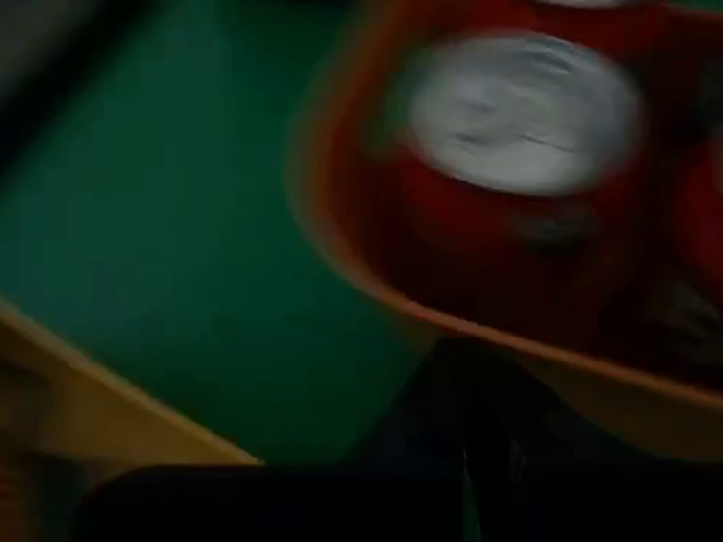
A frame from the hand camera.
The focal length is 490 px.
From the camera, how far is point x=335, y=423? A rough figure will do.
Approximately 21 centimeters.
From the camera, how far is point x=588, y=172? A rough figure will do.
Approximately 11 centimeters.
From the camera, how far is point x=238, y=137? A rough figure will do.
Approximately 30 centimeters.
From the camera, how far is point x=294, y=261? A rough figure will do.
Approximately 26 centimeters.
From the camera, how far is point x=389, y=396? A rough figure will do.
Approximately 22 centimeters.
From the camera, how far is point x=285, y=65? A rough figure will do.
Approximately 32 centimeters.
